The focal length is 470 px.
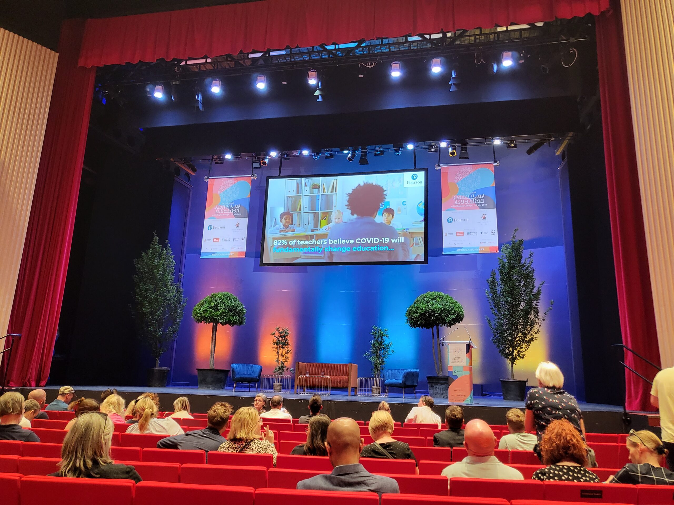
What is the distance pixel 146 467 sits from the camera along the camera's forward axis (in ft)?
7.20

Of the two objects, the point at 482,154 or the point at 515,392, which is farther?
the point at 482,154

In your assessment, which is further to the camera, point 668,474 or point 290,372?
point 290,372

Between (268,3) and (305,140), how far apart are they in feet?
9.69

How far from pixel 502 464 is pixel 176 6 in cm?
890

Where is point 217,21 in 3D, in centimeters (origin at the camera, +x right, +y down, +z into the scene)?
(-209, -405, 815)

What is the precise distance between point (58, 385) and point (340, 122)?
7670mm

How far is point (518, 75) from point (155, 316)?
915 cm

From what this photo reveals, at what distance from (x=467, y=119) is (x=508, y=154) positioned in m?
2.93

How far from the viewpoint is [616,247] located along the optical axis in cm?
676

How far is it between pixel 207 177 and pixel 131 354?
15.7 ft

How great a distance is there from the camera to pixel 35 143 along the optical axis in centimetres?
816

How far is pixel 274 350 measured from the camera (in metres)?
12.1

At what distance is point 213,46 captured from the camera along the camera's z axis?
8.09 meters

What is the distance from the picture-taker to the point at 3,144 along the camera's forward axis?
7652 millimetres

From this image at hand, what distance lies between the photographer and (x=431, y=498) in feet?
5.02

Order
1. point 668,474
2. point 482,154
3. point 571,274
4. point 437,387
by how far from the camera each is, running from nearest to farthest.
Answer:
point 668,474
point 437,387
point 571,274
point 482,154

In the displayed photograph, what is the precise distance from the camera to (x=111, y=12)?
28.1ft

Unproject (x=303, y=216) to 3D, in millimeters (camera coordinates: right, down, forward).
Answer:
(-820, -884, 11461)

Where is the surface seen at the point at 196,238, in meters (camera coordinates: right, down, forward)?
(-4.02, -0.41, 13.27)

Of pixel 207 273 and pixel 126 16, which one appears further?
pixel 207 273

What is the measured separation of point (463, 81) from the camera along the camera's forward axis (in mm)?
9445

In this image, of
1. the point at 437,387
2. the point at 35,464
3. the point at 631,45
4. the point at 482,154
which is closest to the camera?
the point at 35,464
